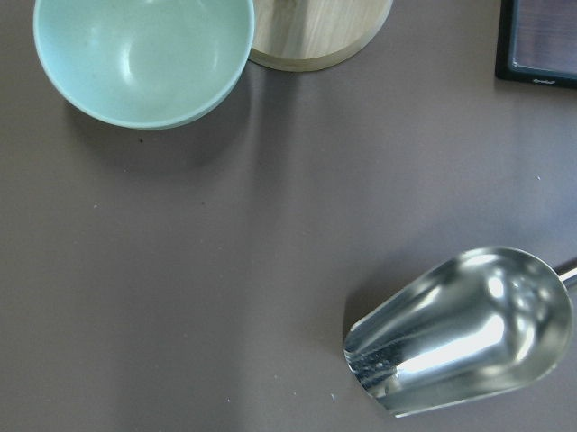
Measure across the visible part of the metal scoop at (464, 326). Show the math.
Physical span ≈ 9.7 cm
Edge pixels: (448, 261), (482, 397)
Span in the image = √((482 - 448)² + (397 - 261)²) = 140 px
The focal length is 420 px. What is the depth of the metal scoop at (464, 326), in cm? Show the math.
Distance from the camera = focal length × physical span / span in the image = 420 × 9.7 / 140 = 29.1 cm
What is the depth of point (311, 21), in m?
0.31
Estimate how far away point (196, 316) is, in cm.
30.5
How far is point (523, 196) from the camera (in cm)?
31.8
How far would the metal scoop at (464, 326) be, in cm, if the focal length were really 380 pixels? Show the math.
Distance from the camera = focal length × physical span / span in the image = 380 × 9.7 / 140 = 26.3 cm
